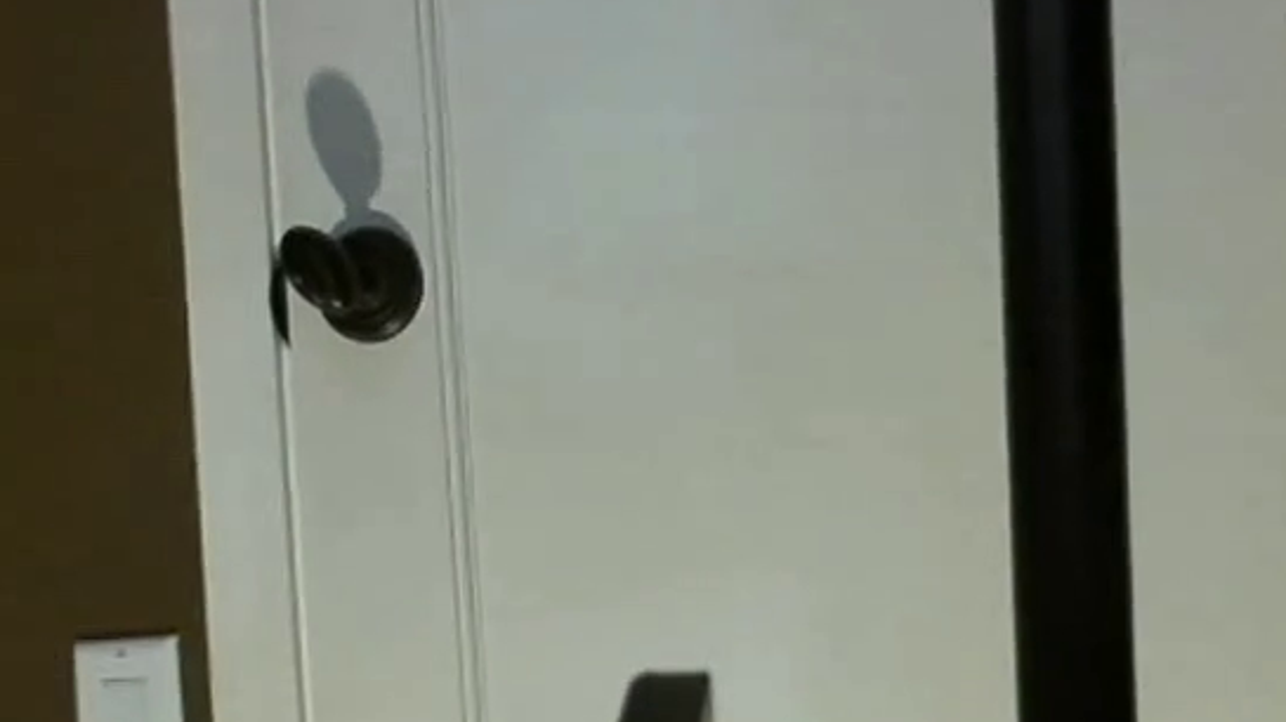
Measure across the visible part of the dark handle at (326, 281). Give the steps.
Real span ≈ 8.4 cm
Opposite edges: (272, 281), (423, 281)
Apparent span = 423 - 272 = 151 px
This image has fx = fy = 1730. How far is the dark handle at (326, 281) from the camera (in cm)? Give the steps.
Distance = focal length · real span / apparent span = 1730 · 8.4 / 151 = 96.2 cm
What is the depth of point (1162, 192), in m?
0.880
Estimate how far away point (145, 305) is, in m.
1.054
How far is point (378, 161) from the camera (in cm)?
100.7
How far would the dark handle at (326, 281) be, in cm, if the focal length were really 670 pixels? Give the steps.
Distance = focal length · real span / apparent span = 670 · 8.4 / 151 = 37.3 cm
